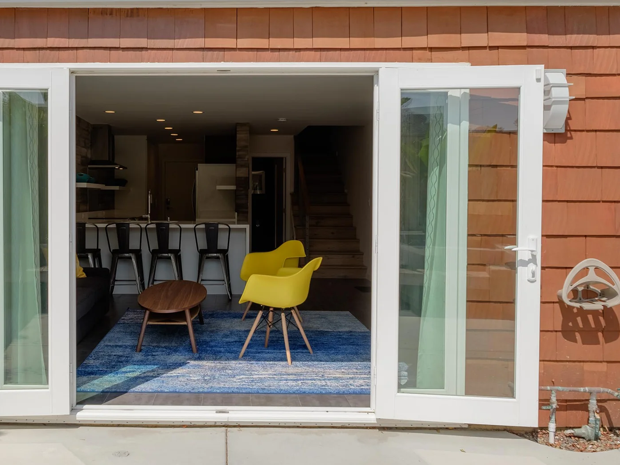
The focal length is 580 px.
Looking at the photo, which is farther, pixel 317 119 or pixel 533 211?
pixel 317 119

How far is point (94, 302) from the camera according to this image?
16.0ft

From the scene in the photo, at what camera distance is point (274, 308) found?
14.3ft

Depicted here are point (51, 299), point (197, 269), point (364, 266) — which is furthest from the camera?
point (364, 266)

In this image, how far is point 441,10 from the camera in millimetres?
3147

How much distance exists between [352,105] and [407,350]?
4.24 m

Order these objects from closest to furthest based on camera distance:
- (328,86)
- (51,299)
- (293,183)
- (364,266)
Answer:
(51,299), (328,86), (364,266), (293,183)

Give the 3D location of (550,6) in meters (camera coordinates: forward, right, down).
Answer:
(3.20, 1.22, -1.17)

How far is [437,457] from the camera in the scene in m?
2.95

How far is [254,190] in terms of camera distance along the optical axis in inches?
423

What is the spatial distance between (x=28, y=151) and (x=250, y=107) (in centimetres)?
418

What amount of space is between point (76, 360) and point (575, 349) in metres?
2.80

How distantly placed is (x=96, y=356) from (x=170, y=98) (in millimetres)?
3058

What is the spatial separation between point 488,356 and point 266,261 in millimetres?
2473

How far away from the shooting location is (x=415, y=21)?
313 centimetres

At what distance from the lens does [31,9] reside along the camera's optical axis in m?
2.87

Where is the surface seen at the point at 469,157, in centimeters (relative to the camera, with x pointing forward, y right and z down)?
(310, 79, -38)

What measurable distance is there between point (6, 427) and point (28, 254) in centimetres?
94

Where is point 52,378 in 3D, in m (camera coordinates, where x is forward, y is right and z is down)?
(2.85, -1.32, 0.75)

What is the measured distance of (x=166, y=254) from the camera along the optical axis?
6.71 m

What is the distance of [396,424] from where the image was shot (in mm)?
3203

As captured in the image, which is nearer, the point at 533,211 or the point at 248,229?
the point at 533,211

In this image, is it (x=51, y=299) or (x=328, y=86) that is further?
(x=328, y=86)
